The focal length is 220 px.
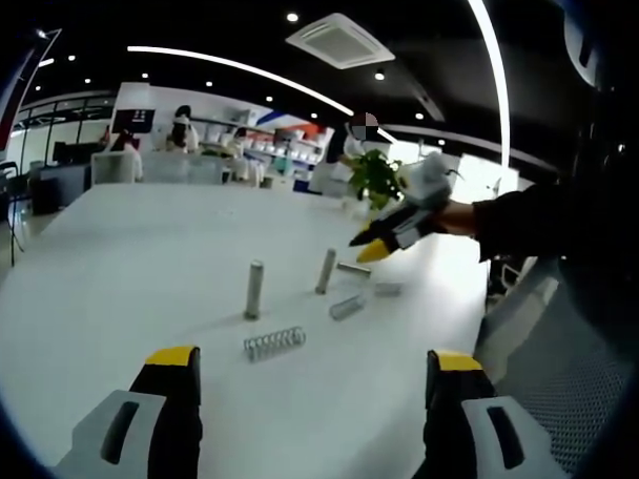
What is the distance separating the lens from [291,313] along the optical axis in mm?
228

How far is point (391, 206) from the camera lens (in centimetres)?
91.2

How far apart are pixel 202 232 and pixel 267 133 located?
14.617 ft

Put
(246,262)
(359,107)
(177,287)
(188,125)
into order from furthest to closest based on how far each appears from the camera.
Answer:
(359,107), (188,125), (246,262), (177,287)

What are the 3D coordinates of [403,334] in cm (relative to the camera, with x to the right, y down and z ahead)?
(9.8, 11.1, 23.1)

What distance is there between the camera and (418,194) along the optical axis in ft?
0.954

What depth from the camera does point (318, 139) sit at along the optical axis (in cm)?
517.4

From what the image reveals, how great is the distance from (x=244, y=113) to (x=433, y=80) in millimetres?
3773

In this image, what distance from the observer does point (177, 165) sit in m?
0.951

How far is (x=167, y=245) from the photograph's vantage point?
0.974ft

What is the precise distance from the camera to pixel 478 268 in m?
0.664

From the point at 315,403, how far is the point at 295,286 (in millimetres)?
173

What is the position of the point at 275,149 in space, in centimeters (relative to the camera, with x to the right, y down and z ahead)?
(-90.2, -187.2, 430.4)

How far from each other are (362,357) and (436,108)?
14.591ft

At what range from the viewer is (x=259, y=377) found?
0.138m

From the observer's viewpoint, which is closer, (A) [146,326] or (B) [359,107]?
(A) [146,326]

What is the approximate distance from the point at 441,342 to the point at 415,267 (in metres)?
0.289

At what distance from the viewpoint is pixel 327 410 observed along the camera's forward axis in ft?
0.402

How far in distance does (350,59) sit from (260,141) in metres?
2.656

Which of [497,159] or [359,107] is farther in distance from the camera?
[359,107]

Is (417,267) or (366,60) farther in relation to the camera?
(366,60)

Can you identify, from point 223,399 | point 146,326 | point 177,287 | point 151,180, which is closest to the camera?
point 223,399

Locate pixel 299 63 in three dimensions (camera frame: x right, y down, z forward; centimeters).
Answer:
(-34.4, -300.0, 289.8)
